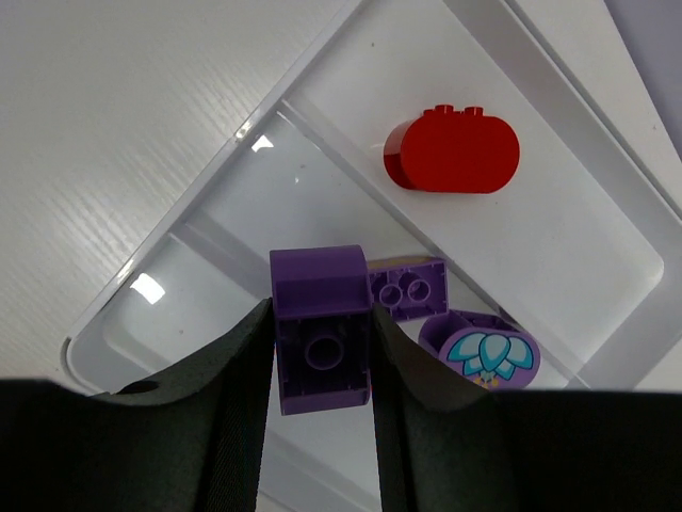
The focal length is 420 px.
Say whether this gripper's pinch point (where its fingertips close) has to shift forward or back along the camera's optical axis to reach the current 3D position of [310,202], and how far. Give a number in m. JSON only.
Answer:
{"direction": "forward", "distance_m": 0.080}

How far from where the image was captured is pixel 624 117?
0.811 feet

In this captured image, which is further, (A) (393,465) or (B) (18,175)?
(B) (18,175)

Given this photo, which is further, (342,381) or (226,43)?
(226,43)

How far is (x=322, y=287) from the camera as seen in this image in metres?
0.132

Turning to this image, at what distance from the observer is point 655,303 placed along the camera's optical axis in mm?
269

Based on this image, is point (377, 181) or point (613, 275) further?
point (613, 275)

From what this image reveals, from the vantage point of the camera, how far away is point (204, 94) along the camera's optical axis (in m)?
0.211

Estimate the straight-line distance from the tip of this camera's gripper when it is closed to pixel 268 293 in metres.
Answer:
0.093

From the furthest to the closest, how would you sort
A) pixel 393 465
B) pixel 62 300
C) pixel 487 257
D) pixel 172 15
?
pixel 487 257 > pixel 62 300 > pixel 172 15 > pixel 393 465

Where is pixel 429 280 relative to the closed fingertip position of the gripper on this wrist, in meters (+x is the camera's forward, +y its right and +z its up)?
(0.080, 0.056, 0.006)

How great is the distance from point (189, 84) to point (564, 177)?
21.9cm

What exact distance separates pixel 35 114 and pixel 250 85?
0.345 ft

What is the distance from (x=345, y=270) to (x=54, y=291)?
177mm

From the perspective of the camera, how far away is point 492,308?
26.1 cm

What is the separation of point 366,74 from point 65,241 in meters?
0.181

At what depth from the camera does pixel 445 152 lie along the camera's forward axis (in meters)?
0.203

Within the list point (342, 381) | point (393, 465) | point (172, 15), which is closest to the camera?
point (393, 465)

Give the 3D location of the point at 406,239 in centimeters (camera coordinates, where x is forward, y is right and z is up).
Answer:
(24.3, 3.9, 1.1)

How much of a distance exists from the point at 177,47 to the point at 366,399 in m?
0.187

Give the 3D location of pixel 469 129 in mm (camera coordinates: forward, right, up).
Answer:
(203, 63, 63)

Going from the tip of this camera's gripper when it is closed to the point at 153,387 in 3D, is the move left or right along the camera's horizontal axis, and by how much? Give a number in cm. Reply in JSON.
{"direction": "left", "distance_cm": 2.7}

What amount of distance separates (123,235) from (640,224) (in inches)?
12.11

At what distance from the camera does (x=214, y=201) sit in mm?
221

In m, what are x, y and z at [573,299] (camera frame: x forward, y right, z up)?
(0.268, 0.152, -0.026)

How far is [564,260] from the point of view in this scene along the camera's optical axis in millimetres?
261

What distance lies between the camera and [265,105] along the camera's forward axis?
18.7 centimetres
